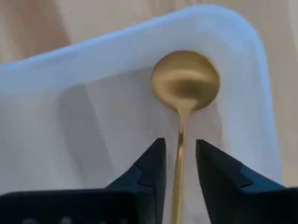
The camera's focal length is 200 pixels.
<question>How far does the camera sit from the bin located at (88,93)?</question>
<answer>0.149 meters</answer>
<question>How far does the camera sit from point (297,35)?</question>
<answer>0.116 meters</answer>
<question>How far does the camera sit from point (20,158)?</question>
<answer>0.172 meters</answer>
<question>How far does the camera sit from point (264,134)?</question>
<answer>0.132 meters</answer>
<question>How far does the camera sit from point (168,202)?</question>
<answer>0.151 meters</answer>
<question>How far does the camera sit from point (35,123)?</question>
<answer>0.163 meters</answer>
